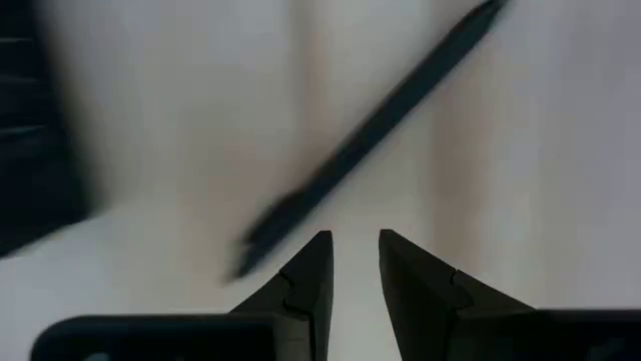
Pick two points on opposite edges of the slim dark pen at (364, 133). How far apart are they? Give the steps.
True size: about 1.0 cm
Opposite edges: (358, 126), (376, 145)
Size in the image = sqrt((376 - 358)^2 + (145 - 126)^2) = 26 px
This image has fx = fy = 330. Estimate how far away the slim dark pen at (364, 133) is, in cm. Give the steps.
Distance = focal length * true size / size in the image = 330 * 1.0 / 26 = 12.7 cm
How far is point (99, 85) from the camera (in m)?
0.125
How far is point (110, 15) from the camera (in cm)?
11.9
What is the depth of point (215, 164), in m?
0.134
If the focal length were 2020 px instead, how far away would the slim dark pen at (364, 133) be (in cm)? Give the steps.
Distance = focal length * true size / size in the image = 2020 * 1.0 / 26 = 77.7 cm
